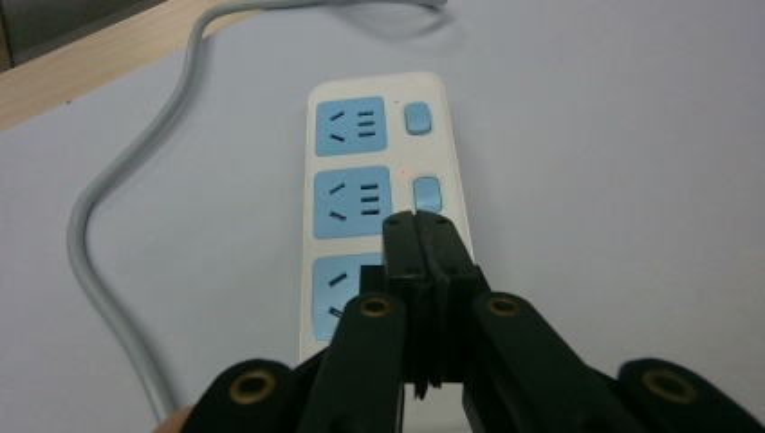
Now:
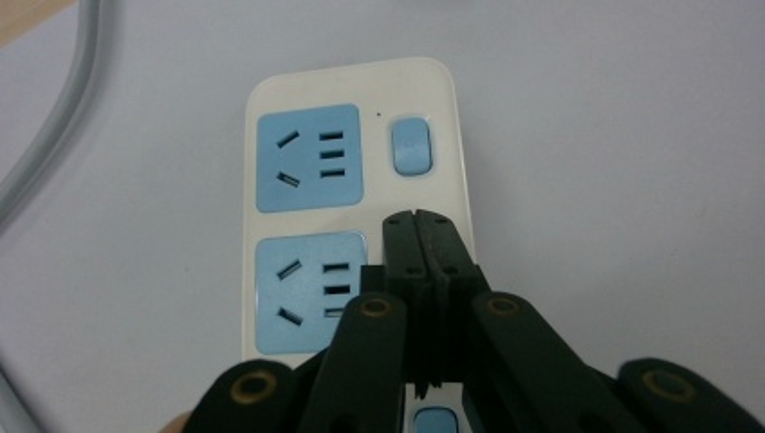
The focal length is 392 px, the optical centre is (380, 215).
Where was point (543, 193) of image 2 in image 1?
[506, 163]
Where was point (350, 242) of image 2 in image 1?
[379, 172]
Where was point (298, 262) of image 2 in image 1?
[344, 184]
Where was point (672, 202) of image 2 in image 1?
[592, 167]
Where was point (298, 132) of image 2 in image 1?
[344, 111]
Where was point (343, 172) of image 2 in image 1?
[374, 133]
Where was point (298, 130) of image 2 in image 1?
[344, 110]
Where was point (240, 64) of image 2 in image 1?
[295, 86]
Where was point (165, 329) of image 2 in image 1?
[232, 255]
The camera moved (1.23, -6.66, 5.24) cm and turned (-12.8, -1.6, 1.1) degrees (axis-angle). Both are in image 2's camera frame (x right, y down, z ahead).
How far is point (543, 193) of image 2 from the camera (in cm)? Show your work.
Match in image 1: (506, 163)
Lens distortion: small
With the camera's turn undone = (506, 163) rotated by (12.8, 1.6, -1.1) degrees = (524, 66)
Disparity in y = 66 - 193 = -127 px
Pixels from centre = 66 - 215 = -149 px
Depth = (focal length · move down - pixels from centre · move ahead) / disparity = (392 · (-6.66) - (-149) · 5.24) / (-127) = (-2610.72 - (-780.76)) / (-127) = -1829.96 / (-127) = 14.4 cm
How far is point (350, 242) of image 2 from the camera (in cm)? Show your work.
Match in image 1: (379, 172)
Lens distortion: small
With the camera's turn undone = (379, 172) rotated by (12.8, 1.6, -1.1) degrees = (388, 79)
Disparity in y = 79 - 242 = -163 px
Pixels from centre = 79 - 215 = -136 px
Depth = (focal length · move down - pixels from centre · move ahead) / disparity = (392 · (-6.66) - (-136) · 5.24) / (-163) = (-2610.72 - (-712.64)) / (-163) = -1898.08 / (-163) = 11.6 cm
